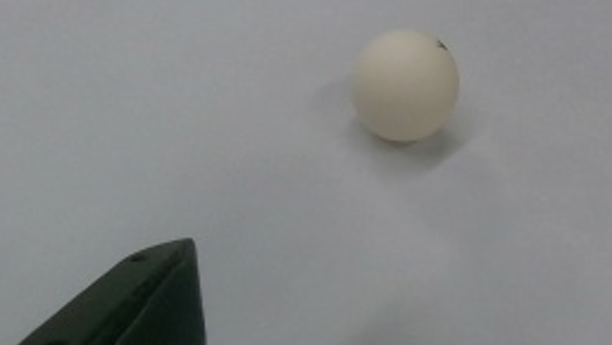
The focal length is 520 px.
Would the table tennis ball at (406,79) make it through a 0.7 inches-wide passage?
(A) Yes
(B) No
B
